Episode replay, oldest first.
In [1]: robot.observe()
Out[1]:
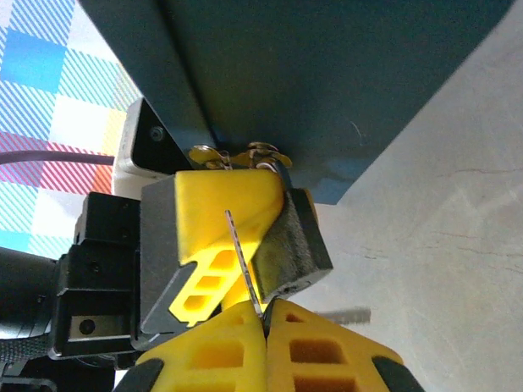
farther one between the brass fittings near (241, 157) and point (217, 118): the brass fittings near (241, 157)
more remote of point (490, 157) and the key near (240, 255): point (490, 157)
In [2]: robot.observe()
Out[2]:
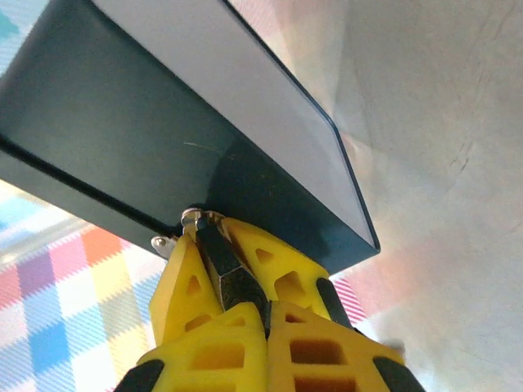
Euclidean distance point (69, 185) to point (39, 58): 1.6 in
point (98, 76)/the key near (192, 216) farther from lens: the key near (192, 216)
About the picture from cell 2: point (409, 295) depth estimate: 10.5 in
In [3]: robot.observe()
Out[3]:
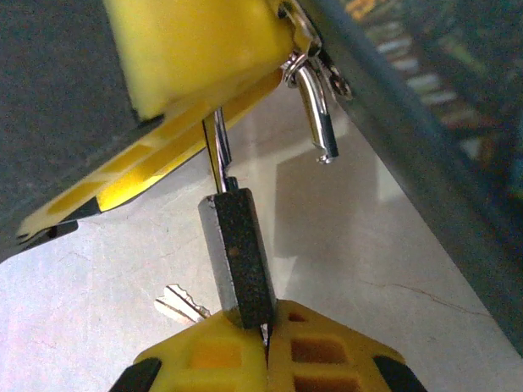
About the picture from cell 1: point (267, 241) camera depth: 4.5 in
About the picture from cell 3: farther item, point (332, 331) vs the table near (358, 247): the table near (358, 247)
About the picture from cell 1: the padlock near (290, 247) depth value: 4.2 in
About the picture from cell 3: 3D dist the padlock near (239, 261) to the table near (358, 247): 1.8 in
